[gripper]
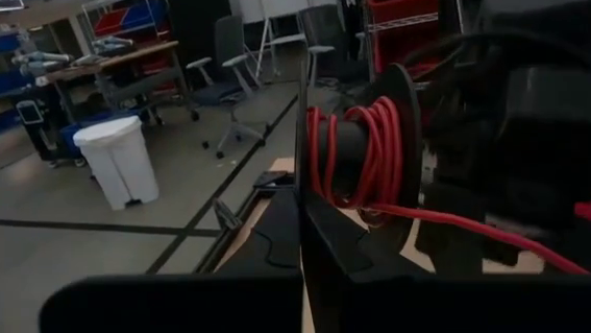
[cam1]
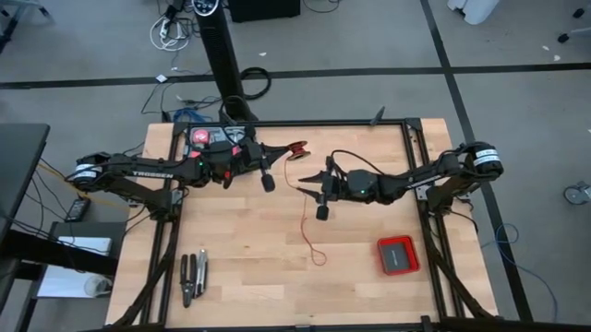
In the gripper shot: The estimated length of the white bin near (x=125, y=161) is two feet.
